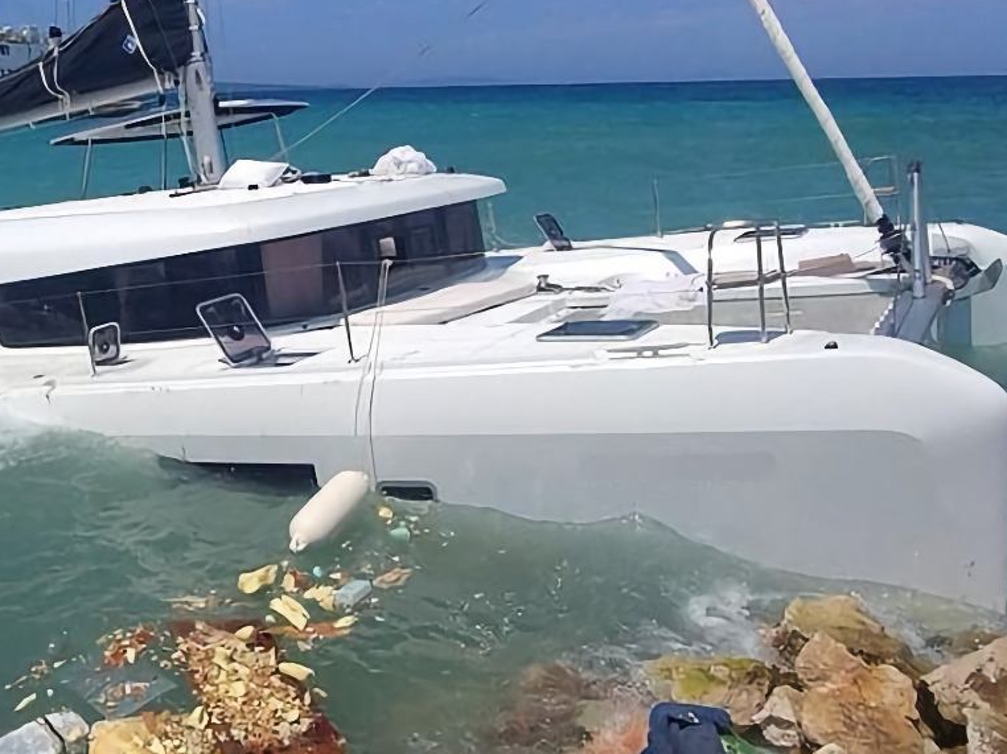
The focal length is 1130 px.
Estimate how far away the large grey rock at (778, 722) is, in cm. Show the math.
Edges: (786, 685), (786, 749)
Actual size ~ 28.3 cm
Size in the image = 749 - 685 = 64 px
Distance = focal length * actual size / size in the image = 1130 * 28.3 / 64 = 499.7 cm
